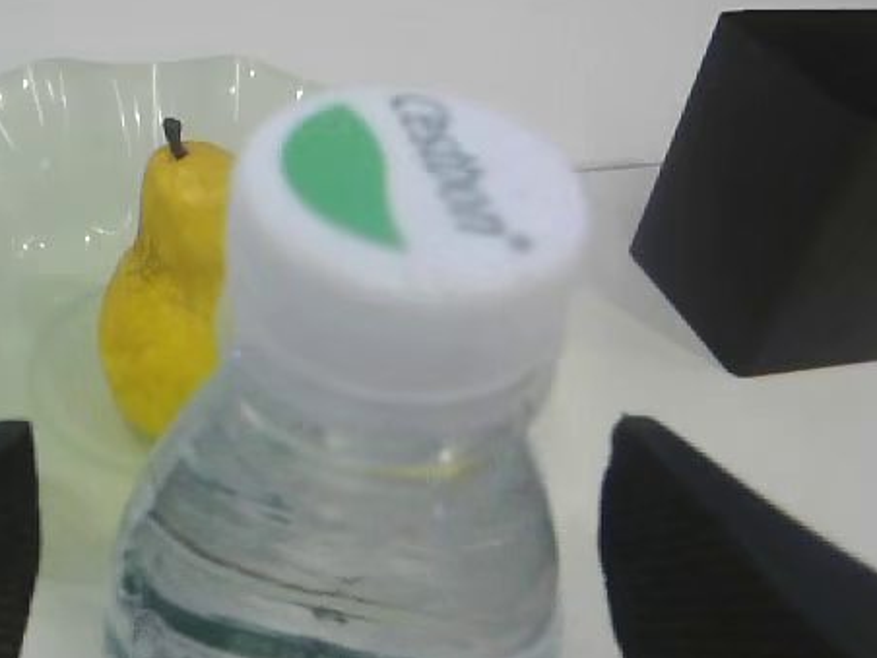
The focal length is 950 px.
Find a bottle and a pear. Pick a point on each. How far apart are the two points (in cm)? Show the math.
Bottle: pixel (334, 558), depth: about 9.4 cm
Pear: pixel (158, 313), depth: about 25.4 cm
Gap in the image plane: about 4.3 cm
Depth gap = 25.4 - 9.4 = 16.0 cm
Straight-line distance = sqrt(gap in the image plane^2 + depth gap^2) = sqrt(4.3^2 + 16.0^2) = 16.6 cm
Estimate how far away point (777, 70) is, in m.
0.299
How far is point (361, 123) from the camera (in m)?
0.088
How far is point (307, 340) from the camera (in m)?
0.082
